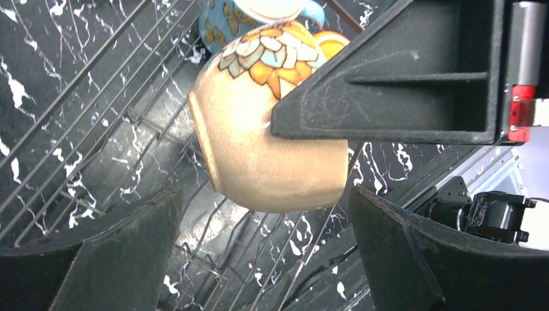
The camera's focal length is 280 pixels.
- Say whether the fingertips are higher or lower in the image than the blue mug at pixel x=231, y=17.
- lower
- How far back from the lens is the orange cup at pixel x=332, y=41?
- 37.8 centimetres
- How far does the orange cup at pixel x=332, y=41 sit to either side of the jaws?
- 8.8 centimetres right
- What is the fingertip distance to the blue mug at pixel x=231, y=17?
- 18.4 centimetres
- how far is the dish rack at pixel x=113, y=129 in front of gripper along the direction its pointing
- 14.5 centimetres
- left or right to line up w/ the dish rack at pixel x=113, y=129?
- left
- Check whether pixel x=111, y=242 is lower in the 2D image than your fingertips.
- yes
